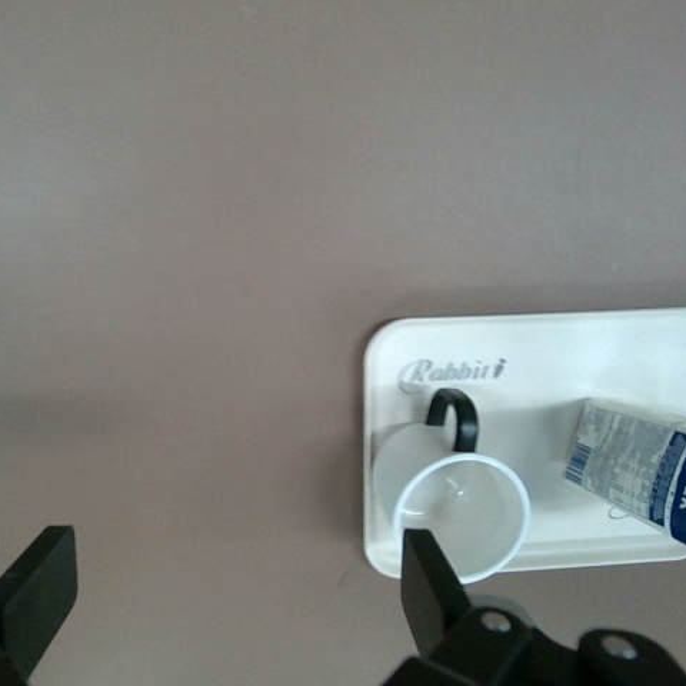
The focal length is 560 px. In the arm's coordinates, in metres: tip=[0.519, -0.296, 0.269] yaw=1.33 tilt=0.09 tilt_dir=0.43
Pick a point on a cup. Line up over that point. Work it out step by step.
Cup: at (455, 503)
Spot straight below the gripper: (239, 373)
Gap right in the picture ≈ 0.176 m
Gap up in the picture ≈ -0.118 m
Picture right, in the arm's axes = (cos(yaw), sin(yaw)) = (cos(1.33), sin(1.33)) = (0.238, 0.971)
Picture up, in the arm's axes = (-sin(yaw), cos(yaw)) = (-0.971, 0.238)
Move = gap right × picture right + gap up × picture up = 0.176 × (0.238, 0.971) + (-0.118) × (-0.971, 0.238) = (0.156, 0.143) m
Goal = tip + move = (0.519, -0.296) + (0.156, 0.143) = (0.675, -0.153) m
Length of the move = √(0.156² + 0.143²) = 0.212 m
Already lined up (within 0.02 m)? 0.212 ≥ 0.02, so no
